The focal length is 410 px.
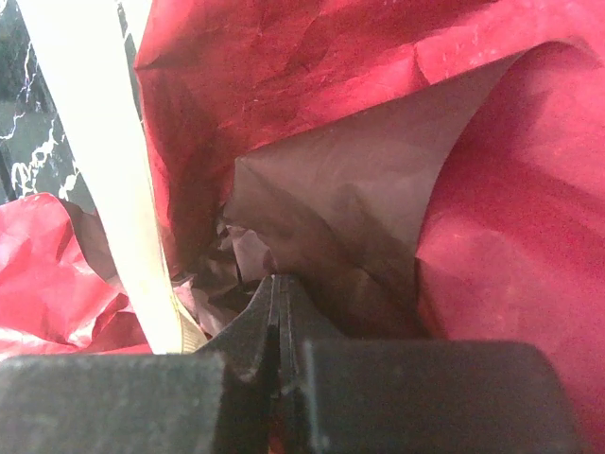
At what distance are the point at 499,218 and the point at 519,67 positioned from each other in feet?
0.083

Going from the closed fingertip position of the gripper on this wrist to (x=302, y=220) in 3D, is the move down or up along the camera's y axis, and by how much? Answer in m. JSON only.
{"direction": "up", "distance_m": 0.021}

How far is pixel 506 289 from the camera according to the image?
6.7cm

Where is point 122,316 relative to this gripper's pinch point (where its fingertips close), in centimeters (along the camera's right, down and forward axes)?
(-6.0, 1.7, 1.5)

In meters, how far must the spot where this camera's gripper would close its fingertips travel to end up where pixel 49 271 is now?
0.093

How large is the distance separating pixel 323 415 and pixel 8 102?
356 millimetres

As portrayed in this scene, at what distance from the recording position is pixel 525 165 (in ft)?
0.238

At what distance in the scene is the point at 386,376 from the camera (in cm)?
3.2

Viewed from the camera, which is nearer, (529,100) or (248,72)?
(529,100)

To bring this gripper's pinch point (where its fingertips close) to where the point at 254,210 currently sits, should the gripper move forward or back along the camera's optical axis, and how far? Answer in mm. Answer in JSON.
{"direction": "back", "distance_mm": 35}

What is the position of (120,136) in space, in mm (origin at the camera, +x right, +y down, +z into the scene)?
(-45, -23, 100)

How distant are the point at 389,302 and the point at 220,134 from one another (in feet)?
0.208

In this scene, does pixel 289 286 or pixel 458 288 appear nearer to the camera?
pixel 458 288

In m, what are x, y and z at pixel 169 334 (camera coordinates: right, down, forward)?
(-0.037, 0.030, 0.113)

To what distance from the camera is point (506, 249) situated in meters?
0.068

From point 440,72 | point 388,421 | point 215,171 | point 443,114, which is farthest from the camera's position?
point 215,171

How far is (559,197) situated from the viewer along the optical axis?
0.229 ft

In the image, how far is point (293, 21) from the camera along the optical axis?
0.086 m

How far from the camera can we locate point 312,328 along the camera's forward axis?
0.091 metres

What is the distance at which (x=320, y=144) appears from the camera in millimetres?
85

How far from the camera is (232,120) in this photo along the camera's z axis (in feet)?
0.364

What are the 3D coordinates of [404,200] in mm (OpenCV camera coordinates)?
(16, -4, 67)

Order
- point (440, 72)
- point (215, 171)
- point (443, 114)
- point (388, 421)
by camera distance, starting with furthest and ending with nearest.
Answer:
point (215, 171)
point (440, 72)
point (443, 114)
point (388, 421)

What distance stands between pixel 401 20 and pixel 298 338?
0.224 feet

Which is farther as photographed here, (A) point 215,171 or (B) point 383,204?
(A) point 215,171

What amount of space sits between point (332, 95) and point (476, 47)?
0.035 meters

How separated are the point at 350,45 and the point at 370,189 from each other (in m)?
0.039
